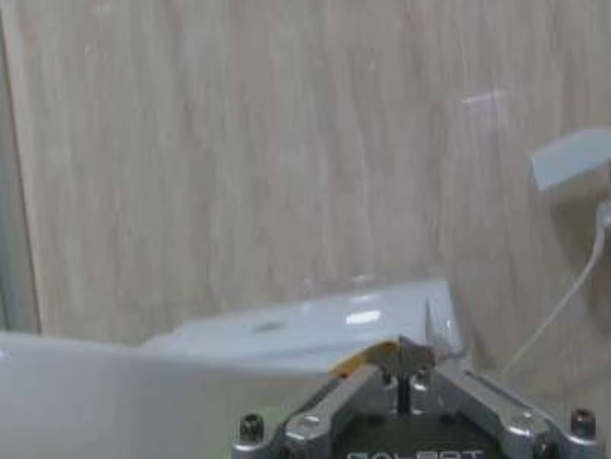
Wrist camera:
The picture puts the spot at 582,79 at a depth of seventy-one centimetres.
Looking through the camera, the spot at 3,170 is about one hundred three centimetres away.
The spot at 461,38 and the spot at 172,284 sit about sixty centimetres from each other.
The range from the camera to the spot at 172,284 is ninety-three centimetres.
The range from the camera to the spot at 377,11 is eighty-one centimetres.
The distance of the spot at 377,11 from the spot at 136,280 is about fifty-six centimetres.
